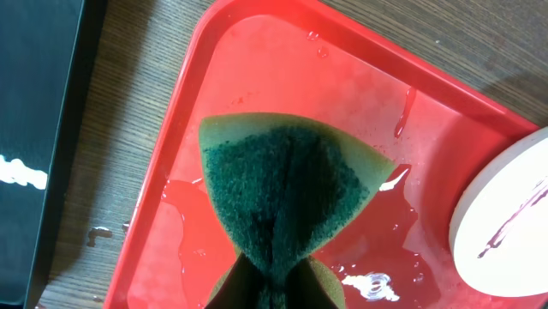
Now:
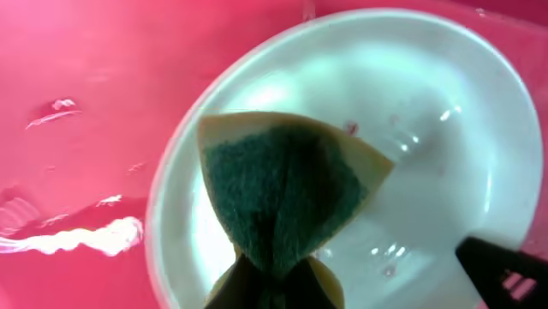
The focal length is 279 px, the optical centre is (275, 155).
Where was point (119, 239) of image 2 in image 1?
hidden
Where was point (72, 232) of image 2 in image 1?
hidden
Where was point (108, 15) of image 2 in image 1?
[300, 88]
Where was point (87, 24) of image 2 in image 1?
[288, 90]
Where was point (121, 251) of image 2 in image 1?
hidden
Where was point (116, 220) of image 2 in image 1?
hidden
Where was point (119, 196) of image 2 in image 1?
hidden
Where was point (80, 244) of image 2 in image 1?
hidden
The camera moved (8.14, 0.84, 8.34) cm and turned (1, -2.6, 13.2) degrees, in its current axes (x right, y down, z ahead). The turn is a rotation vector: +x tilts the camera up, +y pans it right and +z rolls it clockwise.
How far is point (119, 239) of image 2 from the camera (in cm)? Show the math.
In image 1: hidden, so can't triangulate
Estimated depth ≈ 13.5 cm
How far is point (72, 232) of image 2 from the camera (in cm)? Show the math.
In image 1: hidden, so can't triangulate
Estimated depth ≈ 13.1 cm
